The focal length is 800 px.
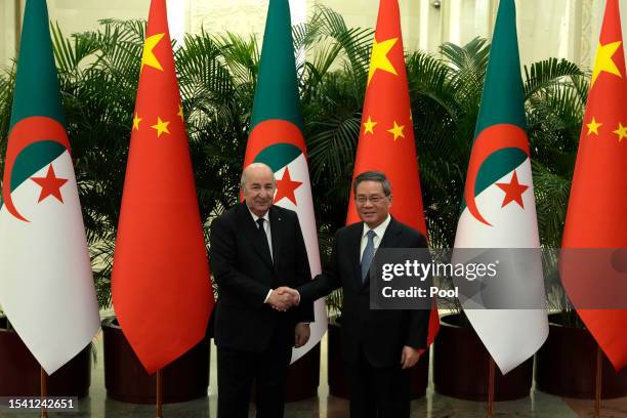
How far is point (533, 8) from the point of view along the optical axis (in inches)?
360

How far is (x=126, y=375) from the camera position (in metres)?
5.09

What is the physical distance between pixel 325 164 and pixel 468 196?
39.7 inches

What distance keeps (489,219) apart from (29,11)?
286cm

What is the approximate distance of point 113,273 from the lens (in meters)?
4.59

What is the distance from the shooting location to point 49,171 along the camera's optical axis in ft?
14.7

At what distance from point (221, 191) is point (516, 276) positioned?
6.62 feet

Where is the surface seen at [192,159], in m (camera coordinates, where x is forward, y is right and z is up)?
(5.41, -0.82, 0.33)

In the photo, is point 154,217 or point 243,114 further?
point 243,114

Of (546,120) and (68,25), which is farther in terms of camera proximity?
(68,25)

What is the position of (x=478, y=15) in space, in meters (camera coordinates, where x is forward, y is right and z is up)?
(10.40, 2.15, 2.50)

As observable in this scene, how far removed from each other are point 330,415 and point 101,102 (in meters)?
2.47

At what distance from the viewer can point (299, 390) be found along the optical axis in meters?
5.26

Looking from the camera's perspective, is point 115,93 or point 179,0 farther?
point 179,0

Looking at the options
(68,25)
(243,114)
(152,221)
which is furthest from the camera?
(68,25)

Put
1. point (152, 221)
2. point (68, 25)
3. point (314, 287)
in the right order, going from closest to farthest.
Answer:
point (314, 287), point (152, 221), point (68, 25)

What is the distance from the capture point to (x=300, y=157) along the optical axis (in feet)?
15.5

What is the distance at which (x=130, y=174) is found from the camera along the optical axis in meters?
4.55

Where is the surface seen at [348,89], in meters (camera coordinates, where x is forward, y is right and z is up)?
(5.31, 0.23, 0.79)

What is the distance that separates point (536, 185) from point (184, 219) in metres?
2.19

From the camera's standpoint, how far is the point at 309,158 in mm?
5227

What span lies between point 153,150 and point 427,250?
1.79m

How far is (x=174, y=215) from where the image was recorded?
453 cm
